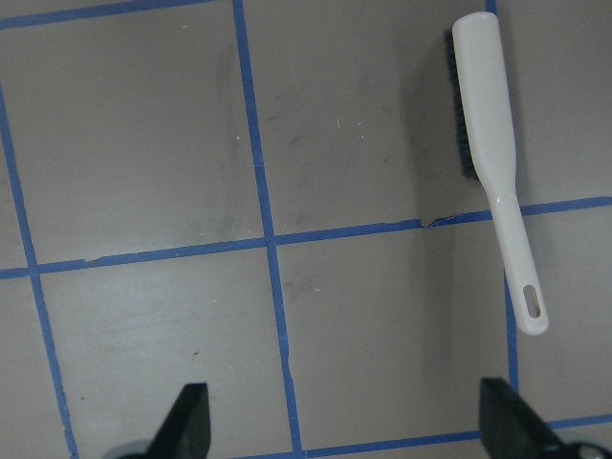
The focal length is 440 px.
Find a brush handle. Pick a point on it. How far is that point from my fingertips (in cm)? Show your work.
Where the fingertips would meet: pixel (341, 390), depth ≈ 16.0 cm
Brush handle: pixel (530, 313), depth ≈ 38.2 cm
Ahead = object depth - fingertip depth = 38.2 - 16.0 = 22.2 cm
Right of the fingertips ≈ 18.0 cm
Down from the fingertips ≈ 1.3 cm
Straight-line distance = √(ahead² + right² + down²) = √(22.2² + 18.0² + 1.3²) = 28.6 cm
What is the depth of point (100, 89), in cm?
42.7
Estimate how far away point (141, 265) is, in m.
0.45
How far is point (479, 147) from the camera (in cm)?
38.9
